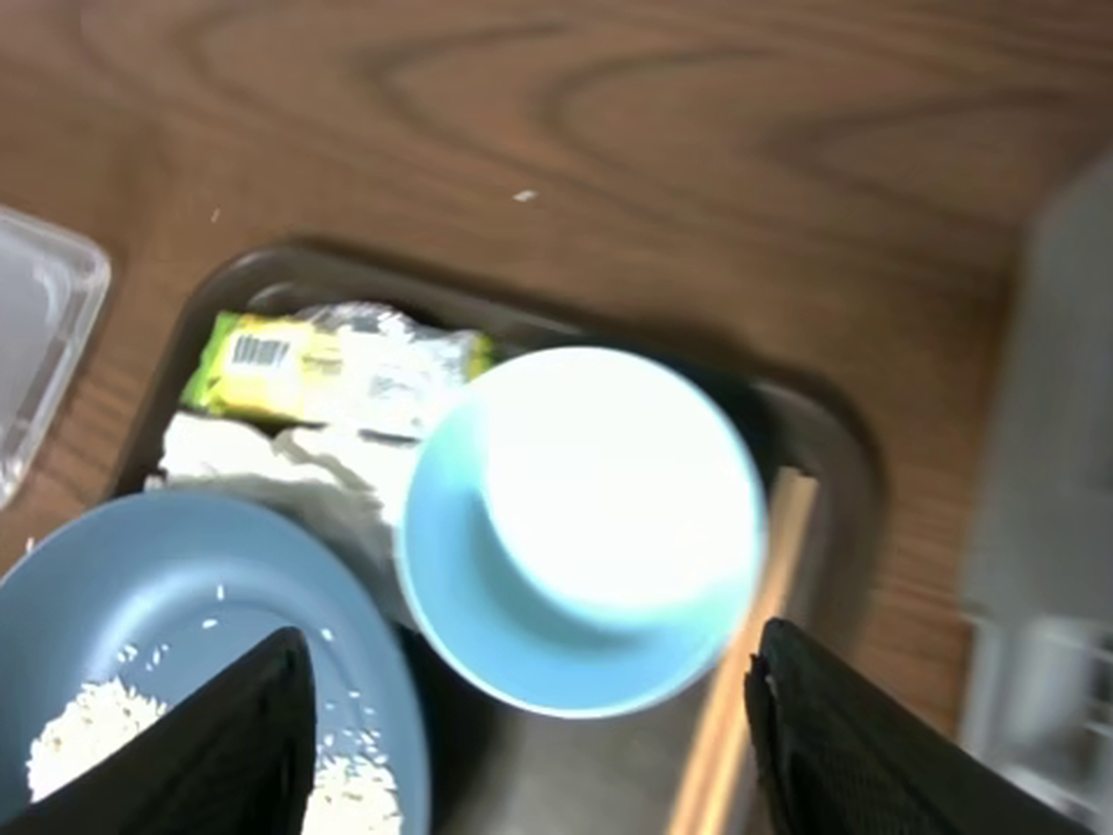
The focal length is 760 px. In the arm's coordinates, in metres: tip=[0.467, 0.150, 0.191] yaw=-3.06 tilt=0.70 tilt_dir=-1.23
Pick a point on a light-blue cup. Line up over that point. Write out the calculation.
Light-blue cup: pixel (585, 532)
Going straight down, the gripper lands at: (630, 631)
Offset right in the image ≈ -0.017 m
Offset up in the image ≈ 0.037 m
Image right, in the arm's axes = (cos(yaw), sin(yaw)) = (cos(-3.06), sin(-3.06)) = (-0.997, -0.082)
Image up, in the arm's axes = (-sin(yaw), cos(yaw)) = (0.082, -0.997)
Move = offset right × image right + offset up × image up = -0.017 × (-0.997, -0.082) + 0.037 × (0.082, -0.997) = (0.020, -0.035) m
Goal = tip + move = (0.467, 0.150) + (0.020, -0.035) = (0.487, 0.115) m
Length of the move = √(0.020² + (-0.035)²) = 0.040 m
Lined up to begin with (within 0.02 m)? 0.040 ≥ 0.02, so no
